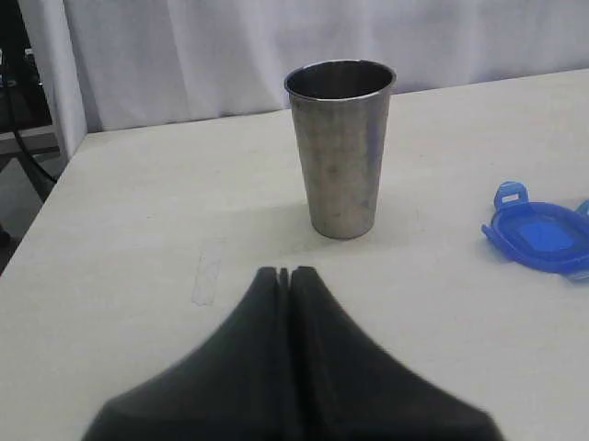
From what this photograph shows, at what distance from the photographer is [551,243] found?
0.386m

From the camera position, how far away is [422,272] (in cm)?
37.5

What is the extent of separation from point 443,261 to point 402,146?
0.679 ft

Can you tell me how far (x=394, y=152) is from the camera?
1.788 feet

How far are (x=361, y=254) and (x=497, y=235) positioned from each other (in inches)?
4.62

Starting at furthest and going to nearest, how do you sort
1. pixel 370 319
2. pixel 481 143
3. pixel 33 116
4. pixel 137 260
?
1. pixel 33 116
2. pixel 481 143
3. pixel 137 260
4. pixel 370 319

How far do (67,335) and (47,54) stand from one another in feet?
1.305

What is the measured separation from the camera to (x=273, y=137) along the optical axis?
24.11 inches

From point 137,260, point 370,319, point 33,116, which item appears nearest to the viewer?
point 370,319

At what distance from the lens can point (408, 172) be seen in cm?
50.3

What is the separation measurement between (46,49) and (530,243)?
1.962 feet

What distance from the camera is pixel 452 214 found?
434 mm

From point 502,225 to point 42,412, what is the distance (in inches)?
15.31

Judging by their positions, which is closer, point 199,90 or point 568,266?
point 568,266

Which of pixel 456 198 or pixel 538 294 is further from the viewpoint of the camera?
pixel 456 198

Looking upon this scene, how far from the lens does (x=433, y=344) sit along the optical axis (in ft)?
1.044

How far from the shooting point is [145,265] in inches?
16.49

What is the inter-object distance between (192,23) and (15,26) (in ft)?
1.030

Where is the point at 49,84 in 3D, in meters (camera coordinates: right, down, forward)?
(-0.324, -0.153, 0.609)

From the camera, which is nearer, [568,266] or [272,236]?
[568,266]

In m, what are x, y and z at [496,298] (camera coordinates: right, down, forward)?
(0.154, 0.074, 0.346)

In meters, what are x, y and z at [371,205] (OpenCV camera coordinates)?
(0.071, 0.005, 0.410)

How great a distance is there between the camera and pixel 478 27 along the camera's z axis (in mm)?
657
